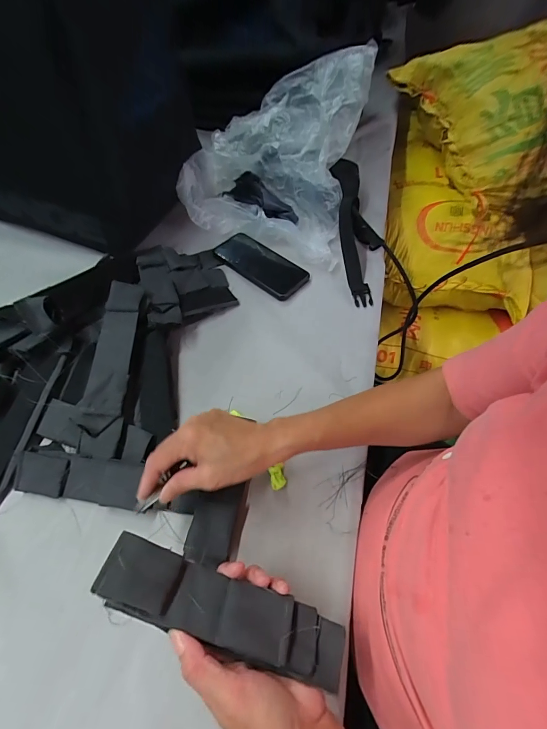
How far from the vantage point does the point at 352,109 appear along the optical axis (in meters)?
0.56

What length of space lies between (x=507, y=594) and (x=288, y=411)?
29.2 centimetres

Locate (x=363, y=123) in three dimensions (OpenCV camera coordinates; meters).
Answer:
(0.206, -0.551, 0.796)

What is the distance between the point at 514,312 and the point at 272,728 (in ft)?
3.06

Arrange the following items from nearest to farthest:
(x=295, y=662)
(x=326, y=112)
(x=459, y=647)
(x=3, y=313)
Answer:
(x=459, y=647) → (x=295, y=662) → (x=3, y=313) → (x=326, y=112)

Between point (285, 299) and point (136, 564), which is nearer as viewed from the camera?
point (136, 564)

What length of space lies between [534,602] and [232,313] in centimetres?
45.6

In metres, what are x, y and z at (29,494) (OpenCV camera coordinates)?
(-0.267, 0.142, 0.381)

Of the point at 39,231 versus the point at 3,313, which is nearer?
the point at 3,313

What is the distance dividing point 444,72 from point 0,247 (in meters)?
0.97

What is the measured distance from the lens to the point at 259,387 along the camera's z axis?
470 mm

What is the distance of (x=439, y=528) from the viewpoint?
0.885 ft

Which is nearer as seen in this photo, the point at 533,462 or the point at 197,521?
the point at 533,462

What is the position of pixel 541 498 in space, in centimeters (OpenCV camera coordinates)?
(15.8, 7.9, 20.5)

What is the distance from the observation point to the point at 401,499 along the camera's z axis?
353 millimetres

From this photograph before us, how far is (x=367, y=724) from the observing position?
1.087 ft

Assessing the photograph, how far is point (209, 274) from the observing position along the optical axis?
570 millimetres

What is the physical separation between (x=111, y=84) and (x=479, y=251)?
79.1 centimetres

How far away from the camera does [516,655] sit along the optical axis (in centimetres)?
18.0

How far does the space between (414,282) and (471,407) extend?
63.3 centimetres

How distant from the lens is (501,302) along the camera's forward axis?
2.879ft

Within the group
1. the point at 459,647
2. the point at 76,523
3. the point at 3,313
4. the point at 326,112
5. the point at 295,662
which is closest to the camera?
the point at 459,647

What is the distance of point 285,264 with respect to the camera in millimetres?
606
